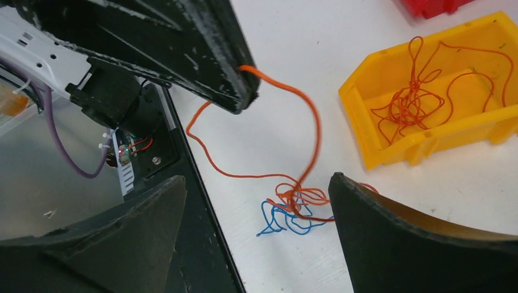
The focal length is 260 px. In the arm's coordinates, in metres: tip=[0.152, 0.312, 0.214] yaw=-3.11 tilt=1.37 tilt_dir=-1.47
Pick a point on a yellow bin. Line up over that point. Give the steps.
Yellow bin: at (380, 77)
Spot straight below the gripper: (307, 232)
Offset right in the picture ~ 0.115 m
Offset up in the picture ~ 0.172 m
Picture right, in the arm's axes = (cos(yaw), sin(yaw)) = (cos(-3.11), sin(-3.11)) = (-1.000, -0.032)
Picture up, in the arm's axes = (-sin(yaw), cos(yaw)) = (0.032, -1.000)
Move = offset right * picture right + offset up * picture up = 0.115 * (-1.000, -0.032) + 0.172 * (0.032, -1.000) = (-0.109, -0.176) m
Target = tip + move = (0.152, 0.312) + (-0.109, -0.176) = (0.043, 0.136) m
Length of the move = sqrt((-0.109)**2 + (-0.176)**2) = 0.207 m
Lined up before moving (within 0.02 m)? 0.207 >= 0.02, so no
